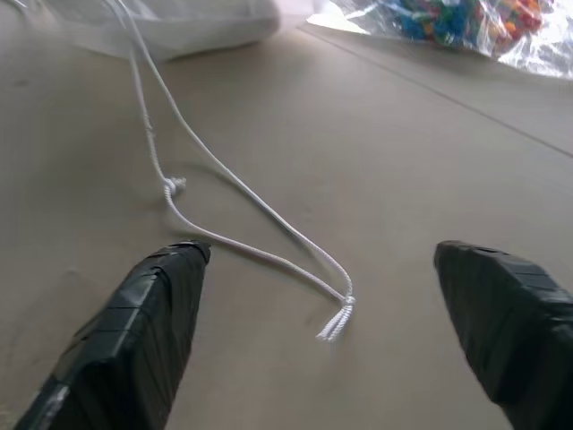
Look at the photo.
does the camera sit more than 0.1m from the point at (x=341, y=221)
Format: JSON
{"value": true}
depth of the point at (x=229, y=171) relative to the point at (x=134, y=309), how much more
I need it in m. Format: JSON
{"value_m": 0.150}
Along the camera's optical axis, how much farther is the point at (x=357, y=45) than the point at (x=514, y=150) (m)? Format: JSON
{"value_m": 0.069}
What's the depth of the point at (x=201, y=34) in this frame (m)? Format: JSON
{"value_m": 0.295}
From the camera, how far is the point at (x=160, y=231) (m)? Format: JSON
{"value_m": 0.184}
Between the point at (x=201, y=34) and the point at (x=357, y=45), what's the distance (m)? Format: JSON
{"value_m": 0.146}
